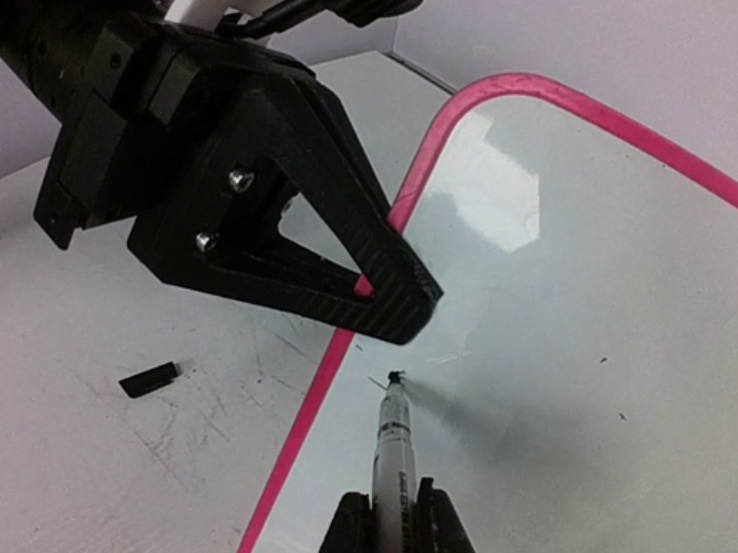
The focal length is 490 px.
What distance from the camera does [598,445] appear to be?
0.129 m

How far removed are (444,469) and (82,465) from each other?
255 millimetres

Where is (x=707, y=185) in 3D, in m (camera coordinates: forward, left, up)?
(0.109, -0.090, 0.024)

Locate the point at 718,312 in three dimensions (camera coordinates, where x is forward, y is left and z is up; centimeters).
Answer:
(11.1, -9.5, -1.0)

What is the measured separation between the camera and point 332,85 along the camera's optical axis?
0.623 metres

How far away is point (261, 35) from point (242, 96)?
0.034m

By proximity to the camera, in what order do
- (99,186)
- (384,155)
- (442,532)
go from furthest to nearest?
(384,155)
(99,186)
(442,532)

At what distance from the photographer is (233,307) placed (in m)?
0.374

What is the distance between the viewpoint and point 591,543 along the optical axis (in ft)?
0.427

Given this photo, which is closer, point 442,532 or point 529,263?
point 442,532

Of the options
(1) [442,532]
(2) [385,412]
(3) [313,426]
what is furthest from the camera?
(3) [313,426]

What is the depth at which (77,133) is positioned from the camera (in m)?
0.103

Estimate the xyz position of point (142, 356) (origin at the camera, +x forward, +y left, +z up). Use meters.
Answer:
(0.334, 0.167, -0.059)

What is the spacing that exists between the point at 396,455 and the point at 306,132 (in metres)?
0.081

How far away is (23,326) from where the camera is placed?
0.331 m

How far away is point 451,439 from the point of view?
0.147 metres

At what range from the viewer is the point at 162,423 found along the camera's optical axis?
30.4cm

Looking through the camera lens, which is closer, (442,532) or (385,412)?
(442,532)

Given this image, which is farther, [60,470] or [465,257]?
[60,470]

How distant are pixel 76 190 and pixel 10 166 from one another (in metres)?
0.495

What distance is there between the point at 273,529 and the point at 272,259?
117 millimetres

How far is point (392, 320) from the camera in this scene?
136 mm

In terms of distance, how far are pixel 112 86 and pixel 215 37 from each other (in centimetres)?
3.6
